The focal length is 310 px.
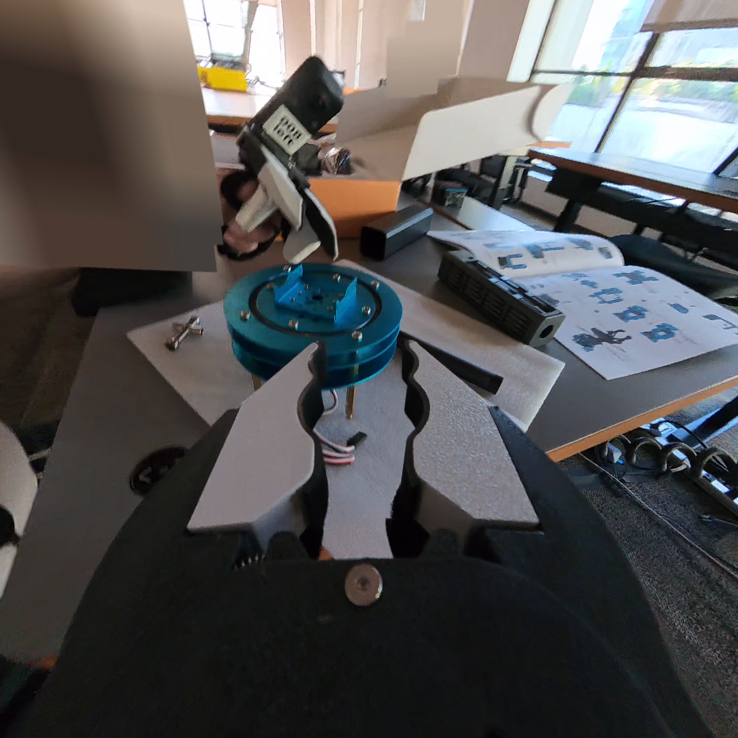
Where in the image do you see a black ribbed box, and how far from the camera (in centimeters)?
(499, 303), 35.3 centimeters

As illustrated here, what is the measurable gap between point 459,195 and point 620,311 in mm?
479

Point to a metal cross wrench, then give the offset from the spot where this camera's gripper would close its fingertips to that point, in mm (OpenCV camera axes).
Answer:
(184,331), offset (-164, -21, 125)

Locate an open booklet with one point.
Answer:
(639,303)

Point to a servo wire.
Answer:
[337,451]

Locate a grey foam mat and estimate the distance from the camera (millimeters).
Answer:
(527, 377), 294 millimeters

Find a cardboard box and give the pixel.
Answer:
(359, 200)

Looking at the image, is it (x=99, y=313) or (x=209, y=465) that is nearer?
(x=209, y=465)

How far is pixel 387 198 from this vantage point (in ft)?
1.643

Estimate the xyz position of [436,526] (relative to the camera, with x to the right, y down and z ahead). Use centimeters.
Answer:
(1.5, 3.6, 7.1)

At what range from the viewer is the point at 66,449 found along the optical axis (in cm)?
19.8

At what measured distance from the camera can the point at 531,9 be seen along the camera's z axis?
307.0 centimetres

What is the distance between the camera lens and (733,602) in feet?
2.644

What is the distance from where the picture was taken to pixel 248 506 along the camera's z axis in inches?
2.60

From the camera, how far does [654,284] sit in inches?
18.09

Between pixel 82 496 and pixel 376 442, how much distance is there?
17.7 centimetres

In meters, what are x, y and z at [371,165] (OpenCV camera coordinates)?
(0.005, -0.376, 0.570)

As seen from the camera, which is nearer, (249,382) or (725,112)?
(249,382)

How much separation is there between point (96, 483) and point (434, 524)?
0.213 meters

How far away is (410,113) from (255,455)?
35.61 inches

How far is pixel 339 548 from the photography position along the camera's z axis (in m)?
0.169

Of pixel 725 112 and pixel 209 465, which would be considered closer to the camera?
pixel 209 465

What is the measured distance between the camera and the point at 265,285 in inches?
8.69
